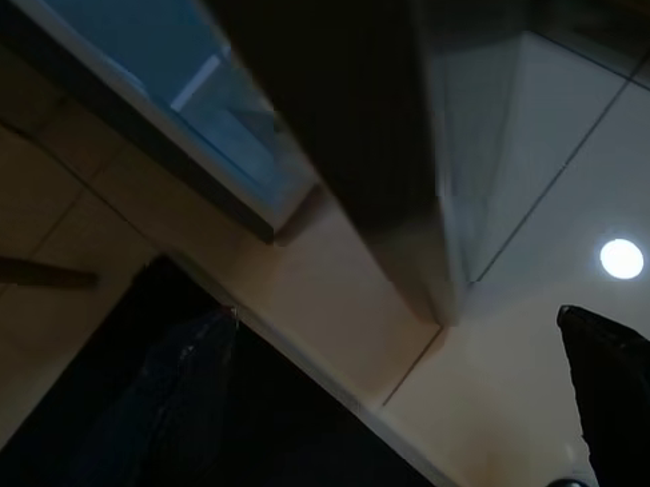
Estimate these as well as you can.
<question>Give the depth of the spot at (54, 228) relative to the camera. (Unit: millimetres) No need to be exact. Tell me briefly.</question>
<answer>899mm.</answer>
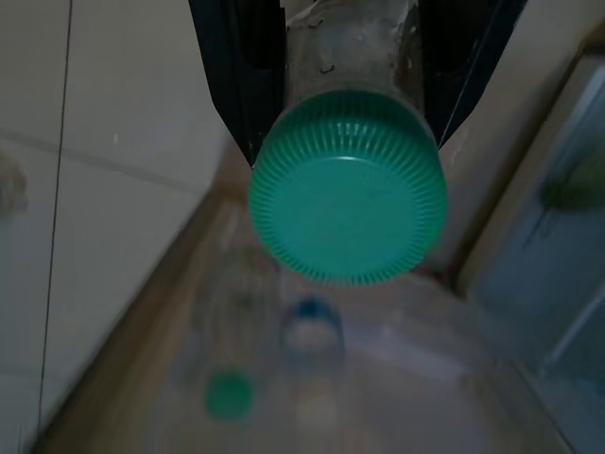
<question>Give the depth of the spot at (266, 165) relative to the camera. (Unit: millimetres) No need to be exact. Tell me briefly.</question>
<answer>64mm.</answer>
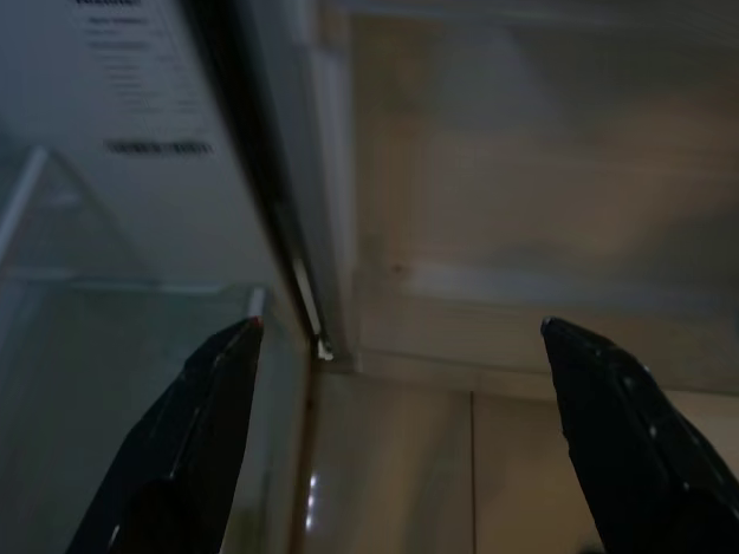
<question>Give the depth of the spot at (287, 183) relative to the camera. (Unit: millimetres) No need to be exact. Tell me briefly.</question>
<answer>255mm.</answer>
